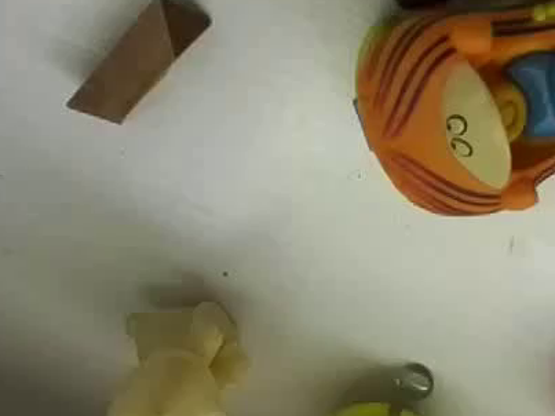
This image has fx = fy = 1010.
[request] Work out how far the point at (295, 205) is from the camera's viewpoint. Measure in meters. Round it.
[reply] 0.46 meters
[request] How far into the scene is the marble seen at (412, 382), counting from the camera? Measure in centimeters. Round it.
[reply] 48 centimeters
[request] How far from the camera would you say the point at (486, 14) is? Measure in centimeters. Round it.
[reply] 36 centimeters
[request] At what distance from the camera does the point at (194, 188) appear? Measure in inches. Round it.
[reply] 18 inches
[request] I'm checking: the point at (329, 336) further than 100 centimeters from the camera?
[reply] Nope
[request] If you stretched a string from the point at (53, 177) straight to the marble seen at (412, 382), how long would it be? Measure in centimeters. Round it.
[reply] 19 centimeters
